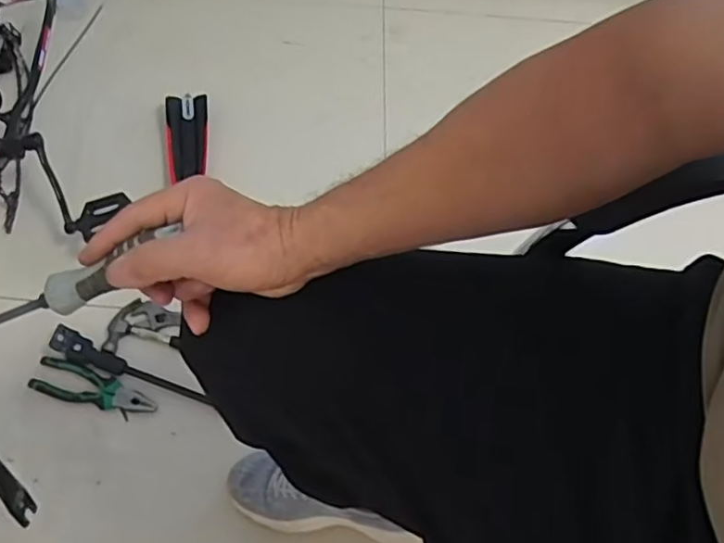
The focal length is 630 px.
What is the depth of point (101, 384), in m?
0.911
